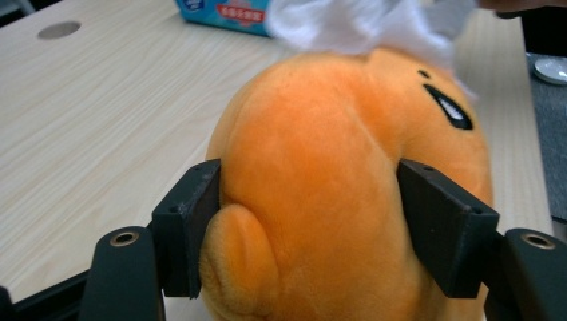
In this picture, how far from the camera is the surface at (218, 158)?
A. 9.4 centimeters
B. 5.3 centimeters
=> A. 9.4 centimeters
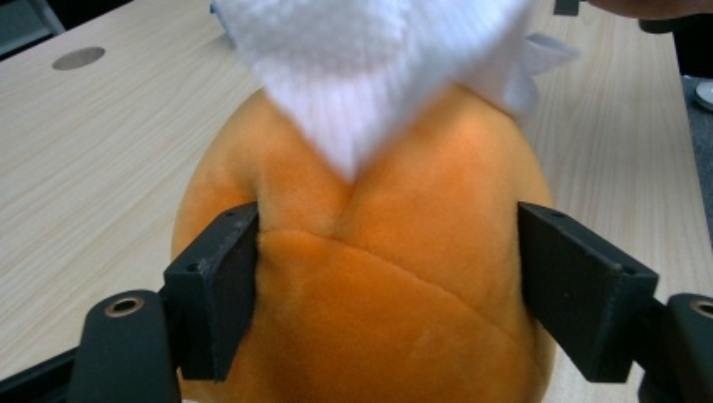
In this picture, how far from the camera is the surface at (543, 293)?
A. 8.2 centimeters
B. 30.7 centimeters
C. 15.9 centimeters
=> A. 8.2 centimeters
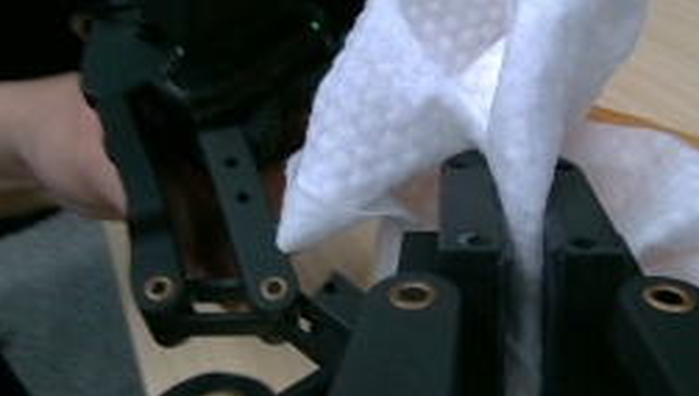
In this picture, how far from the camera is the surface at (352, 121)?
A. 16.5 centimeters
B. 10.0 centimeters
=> B. 10.0 centimeters
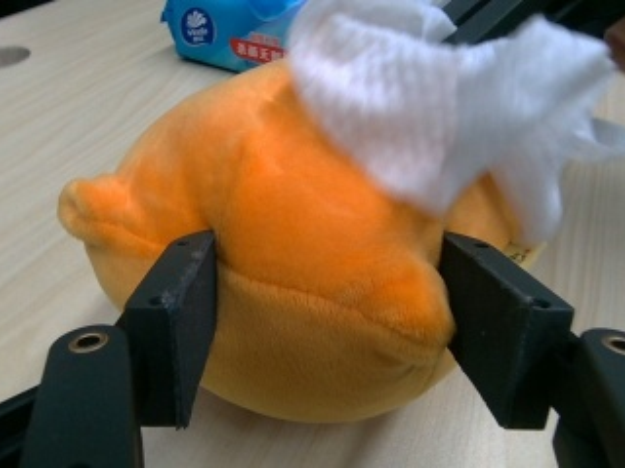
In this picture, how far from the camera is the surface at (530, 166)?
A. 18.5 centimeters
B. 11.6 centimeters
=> B. 11.6 centimeters
